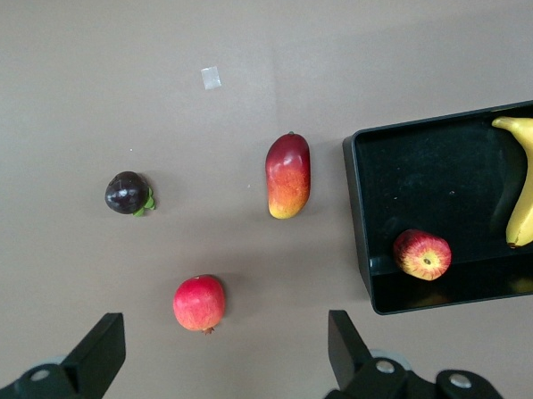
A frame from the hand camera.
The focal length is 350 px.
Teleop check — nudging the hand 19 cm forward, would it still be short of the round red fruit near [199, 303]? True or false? True.
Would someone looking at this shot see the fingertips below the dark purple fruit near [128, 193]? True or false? True.
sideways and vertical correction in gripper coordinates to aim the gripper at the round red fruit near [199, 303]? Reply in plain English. The in-plane displacement from the gripper axis to the round red fruit near [199, 303] amounts to 6.2 cm to the left and 12.9 cm down.
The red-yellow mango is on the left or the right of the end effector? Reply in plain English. My answer: right.
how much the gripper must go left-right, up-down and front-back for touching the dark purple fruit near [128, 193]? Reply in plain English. The move is 16.1 cm to the left, 2.8 cm up and 32.2 cm forward.
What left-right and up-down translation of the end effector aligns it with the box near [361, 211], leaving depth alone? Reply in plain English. Needs 15.1 cm to the right and 0.8 cm up to point at the box.
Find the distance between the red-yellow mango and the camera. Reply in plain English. I'd say 46.7 cm.
